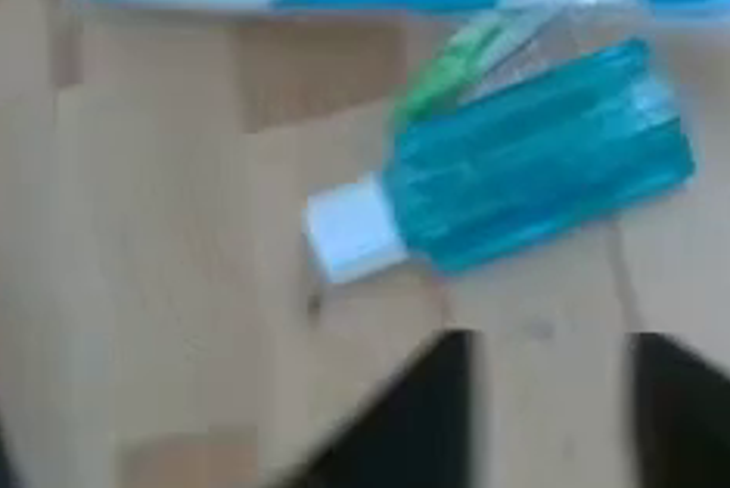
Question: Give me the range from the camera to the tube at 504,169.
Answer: Maybe 234 mm.

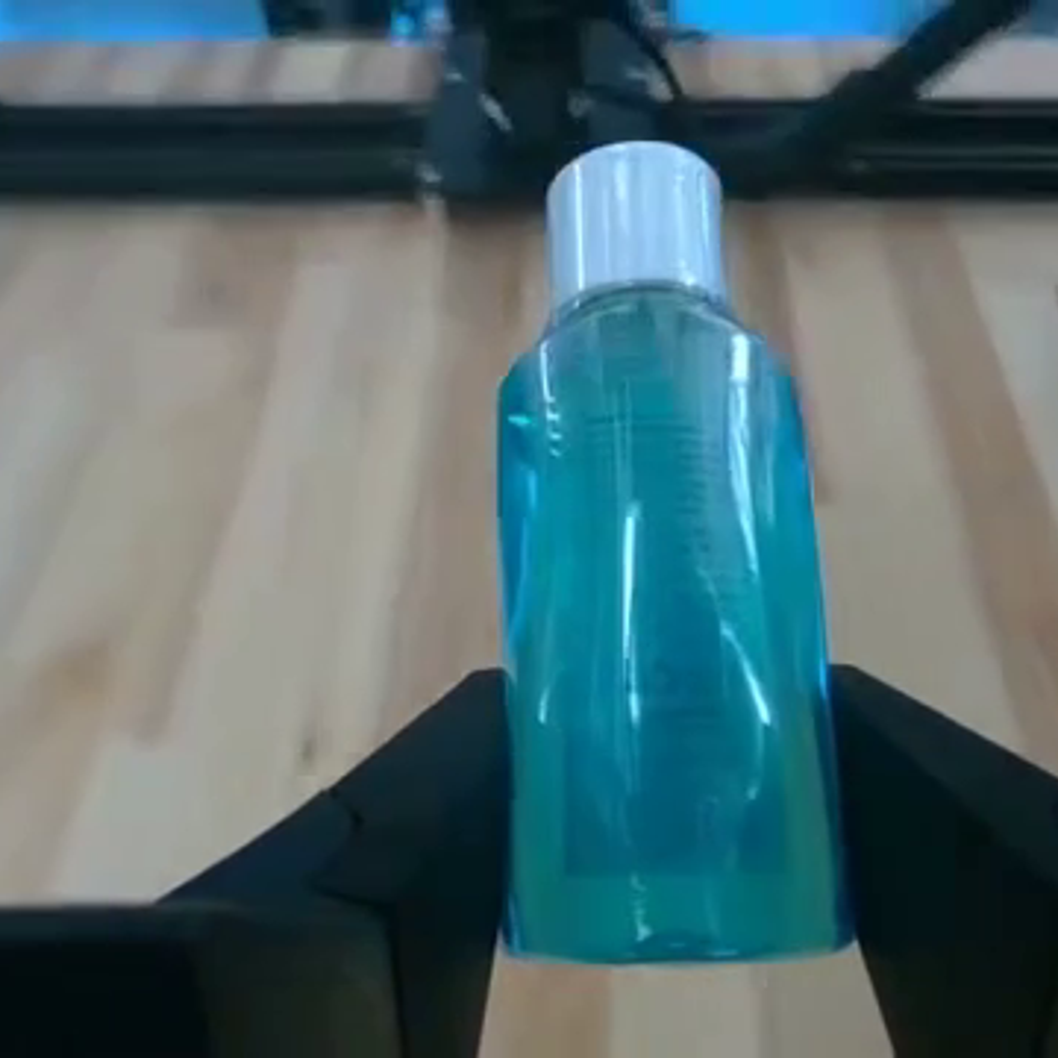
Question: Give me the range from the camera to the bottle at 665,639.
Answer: Maybe 92 mm.

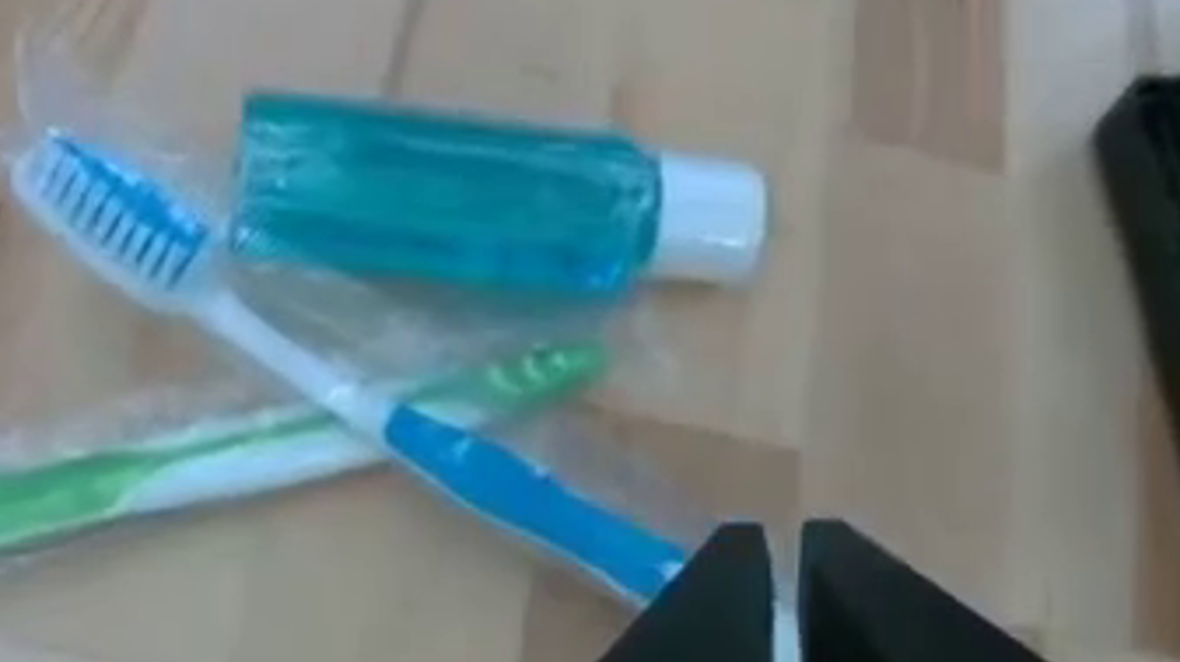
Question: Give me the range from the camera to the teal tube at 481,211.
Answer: Maybe 190 mm.

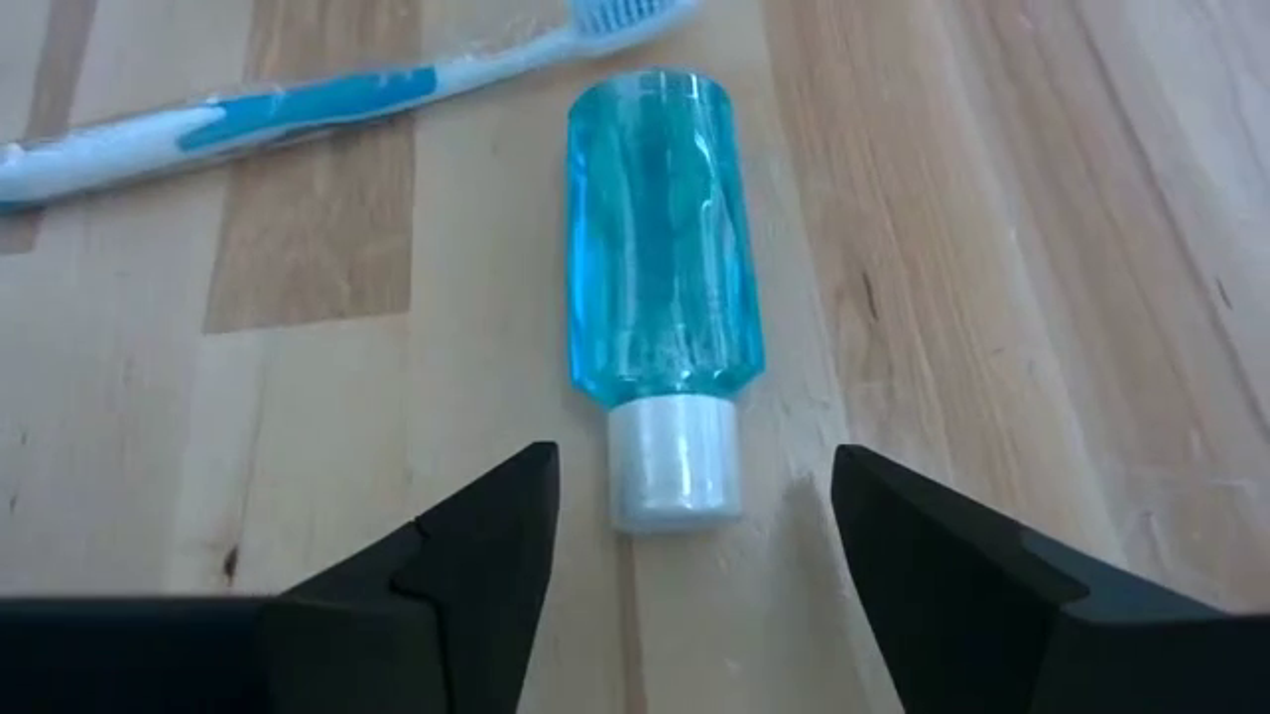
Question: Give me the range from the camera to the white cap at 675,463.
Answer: Maybe 103 mm.

